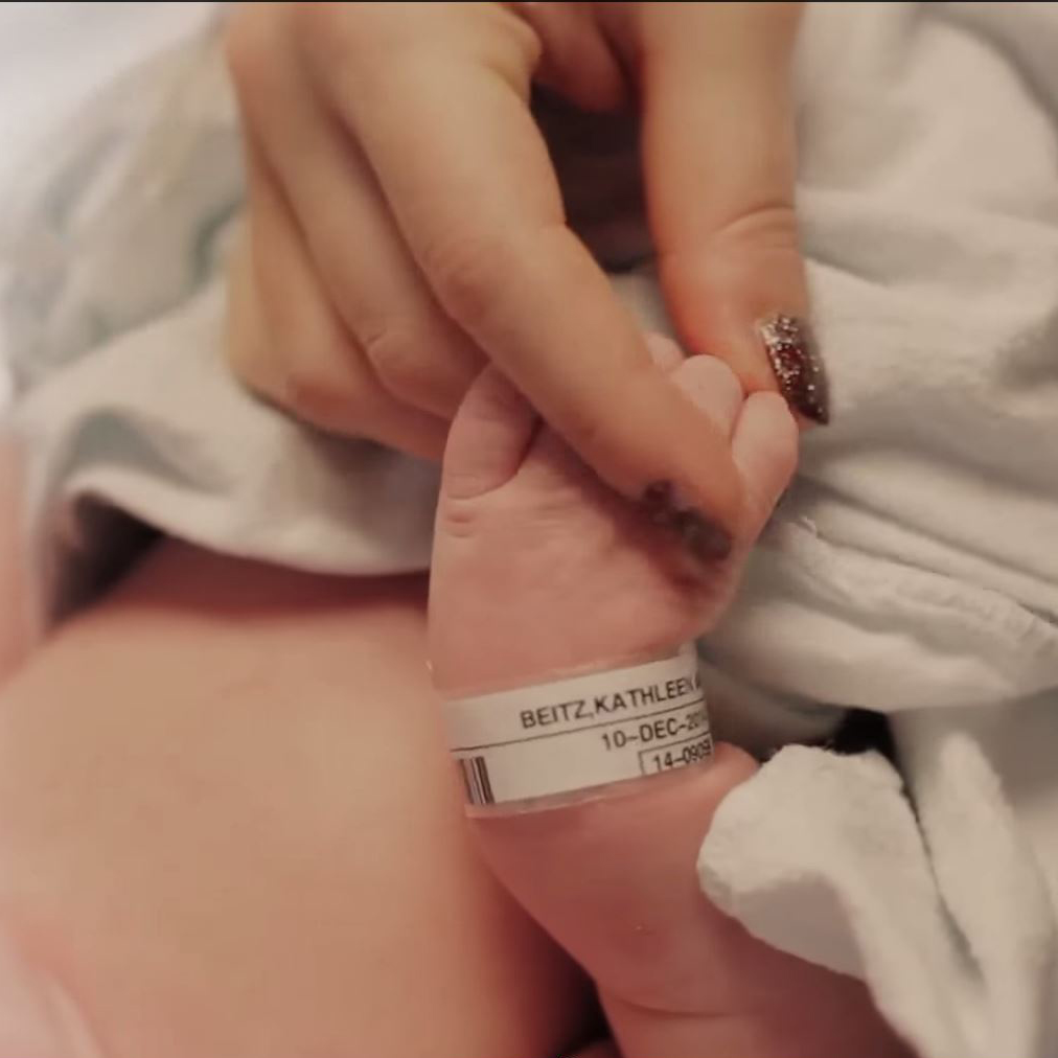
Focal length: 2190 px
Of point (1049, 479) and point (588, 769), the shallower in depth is point (588, 769).
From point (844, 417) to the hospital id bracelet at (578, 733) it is 66 millimetres.
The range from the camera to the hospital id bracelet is 290 millimetres.
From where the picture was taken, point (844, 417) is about 322 millimetres away.
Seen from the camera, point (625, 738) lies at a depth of 292 millimetres.
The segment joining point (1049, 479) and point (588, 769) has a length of 93 millimetres.
